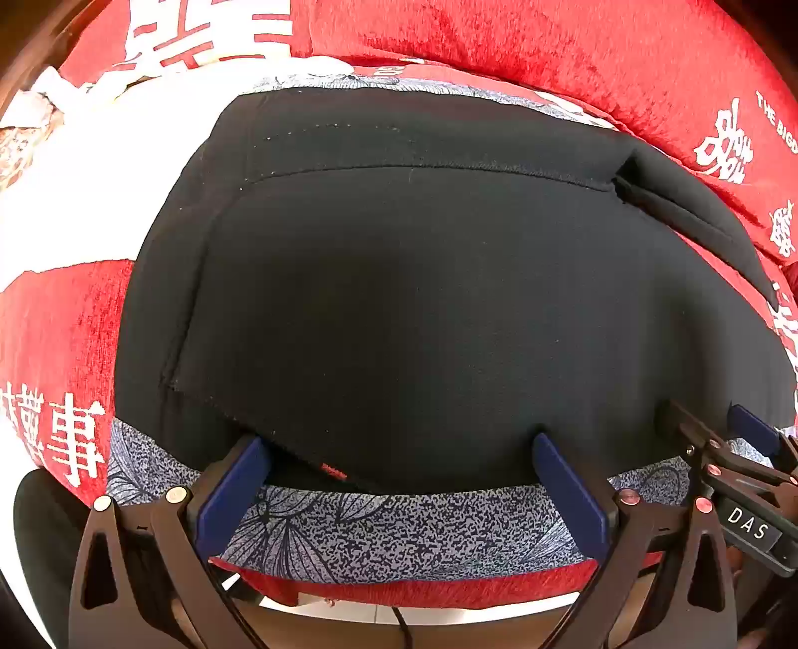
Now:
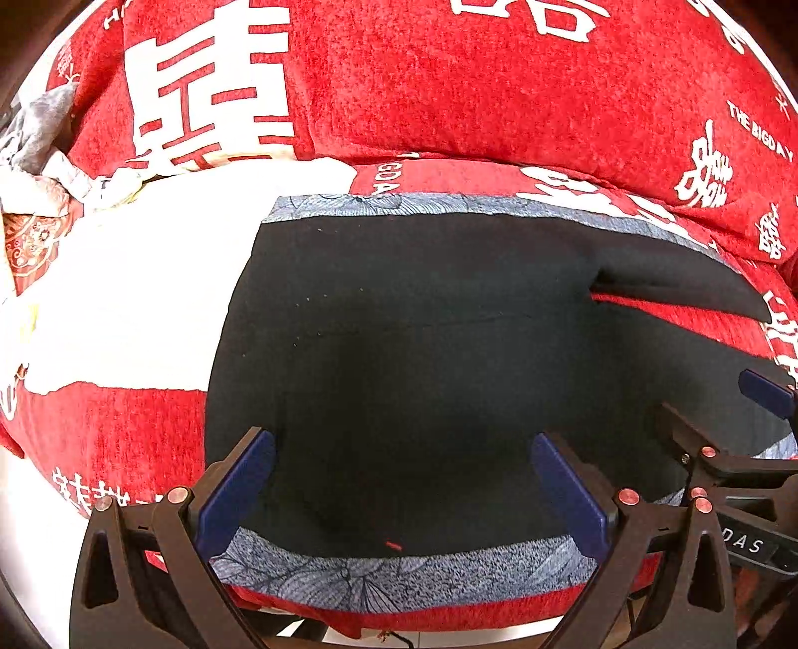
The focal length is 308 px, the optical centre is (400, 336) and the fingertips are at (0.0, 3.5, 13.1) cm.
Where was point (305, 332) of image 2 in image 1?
[259, 173]
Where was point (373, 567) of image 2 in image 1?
[302, 504]
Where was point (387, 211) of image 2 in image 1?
[381, 85]
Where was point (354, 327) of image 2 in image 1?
[321, 164]
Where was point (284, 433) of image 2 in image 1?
[196, 293]
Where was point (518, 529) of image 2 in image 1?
[523, 465]
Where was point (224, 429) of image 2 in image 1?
[140, 300]
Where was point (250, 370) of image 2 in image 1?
[184, 221]
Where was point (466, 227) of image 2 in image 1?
[472, 103]
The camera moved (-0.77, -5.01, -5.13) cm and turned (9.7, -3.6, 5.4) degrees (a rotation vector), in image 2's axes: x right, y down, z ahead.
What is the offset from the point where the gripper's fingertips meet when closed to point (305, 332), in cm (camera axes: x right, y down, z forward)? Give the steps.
Match in image 1: (259, 173)
Lens distortion: too large to triangulate
Depth by eye: about 20.5 cm
Right of the camera: about -6.5 cm
Down from the camera: about -0.3 cm
From the fingertips = (right, down, depth) - fingertips = (-6.5, -0.3, 20.5) - (0.0, 3.5, 13.1) = (-6.5, -3.8, 7.4) cm
Between the fingers? no
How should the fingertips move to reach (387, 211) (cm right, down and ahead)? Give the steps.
Match in image 1: (381, 85)
Lens distortion: too large to triangulate
Depth by eye: about 27.3 cm
Right of the camera: about -1.3 cm
Down from the camera: about -11.8 cm
From the fingertips = (right, down, depth) - fingertips = (-1.3, -11.8, 27.3) - (0.0, 3.5, 13.1) = (-1.3, -15.3, 14.2) cm
Between the fingers? no
